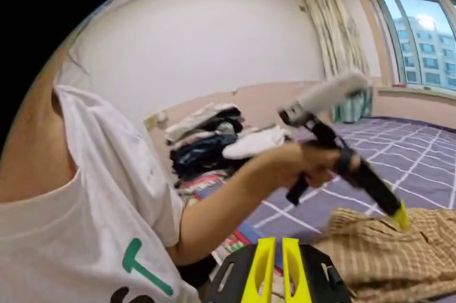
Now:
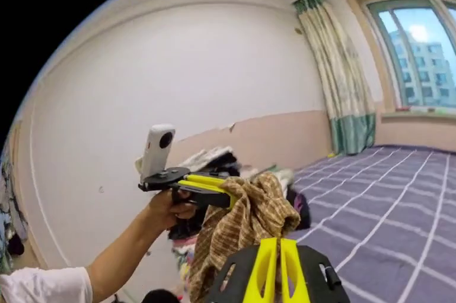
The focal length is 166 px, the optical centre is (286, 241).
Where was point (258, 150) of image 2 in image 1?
[259, 113]
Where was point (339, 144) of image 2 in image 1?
[336, 112]
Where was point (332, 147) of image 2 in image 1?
[329, 114]
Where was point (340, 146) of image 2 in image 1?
[337, 114]
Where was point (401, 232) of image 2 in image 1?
[381, 168]
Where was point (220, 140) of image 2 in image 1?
[224, 102]
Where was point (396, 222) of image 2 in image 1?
[378, 162]
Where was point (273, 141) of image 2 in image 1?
[273, 105]
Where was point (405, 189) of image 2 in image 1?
[391, 145]
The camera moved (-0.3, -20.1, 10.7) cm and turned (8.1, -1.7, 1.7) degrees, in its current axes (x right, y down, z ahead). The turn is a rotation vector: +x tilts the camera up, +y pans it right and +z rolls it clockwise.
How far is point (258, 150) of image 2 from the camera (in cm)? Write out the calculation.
Same point in image 1: (259, 113)
Lens distortion: too large to triangulate
Estimated depth ≈ 143.7 cm
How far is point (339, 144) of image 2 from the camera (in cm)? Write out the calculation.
Same point in image 1: (336, 112)
Lens distortion: too large to triangulate
Estimated depth ≈ 176.3 cm
